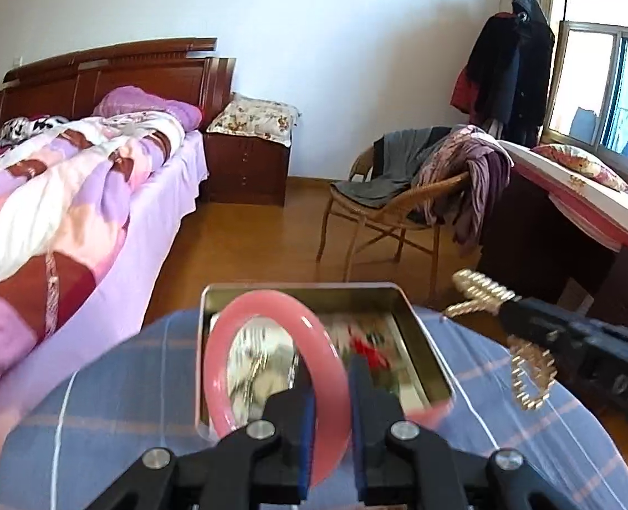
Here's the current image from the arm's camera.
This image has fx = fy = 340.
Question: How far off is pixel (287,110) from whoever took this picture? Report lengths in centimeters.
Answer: 203.1 centimeters

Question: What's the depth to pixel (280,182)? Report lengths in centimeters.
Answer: 207.1 centimeters

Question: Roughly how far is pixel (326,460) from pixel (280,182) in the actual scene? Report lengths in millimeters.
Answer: 2046 millimeters

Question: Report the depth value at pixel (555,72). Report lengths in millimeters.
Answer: 1833 millimeters

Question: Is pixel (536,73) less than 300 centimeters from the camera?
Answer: yes

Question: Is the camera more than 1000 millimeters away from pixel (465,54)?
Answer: yes

